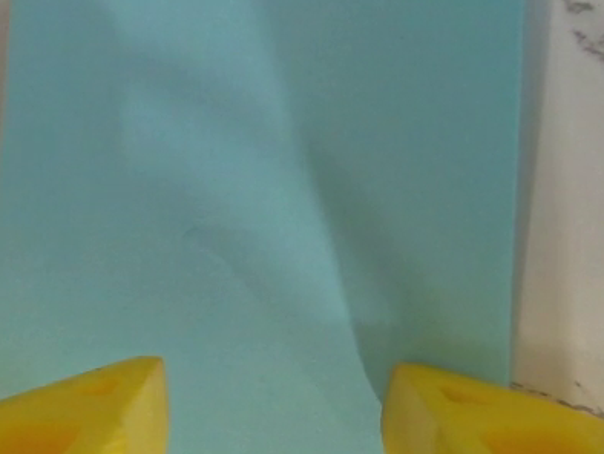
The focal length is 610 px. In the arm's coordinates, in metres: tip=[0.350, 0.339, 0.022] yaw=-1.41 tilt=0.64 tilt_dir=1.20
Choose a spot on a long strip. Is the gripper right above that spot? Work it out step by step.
Long strip: pixel (265, 92)
Going straight down, the gripper lands at: (309, 370)
Offset right in the image ~ -0.008 m
Offset up in the image ~ 0.045 m
Image right, in the arm's axes = (cos(yaw), sin(yaw)) = (cos(-1.41), sin(-1.41)) = (0.160, -0.987)
Image up, in the arm's axes = (-sin(yaw), cos(yaw)) = (0.987, 0.160)
Move = offset right * image right + offset up * image up = -0.008 * (0.160, -0.987) + 0.045 * (0.987, 0.160) = (0.043, 0.015) m
Goal = tip + move = (0.350, 0.339) + (0.043, 0.015) = (0.393, 0.354) m
Length of the move = sqrt(0.043**2 + 0.015**2) = 0.046 m
Lined up (within 0.02 m)? 0.046 >= 0.02, so no
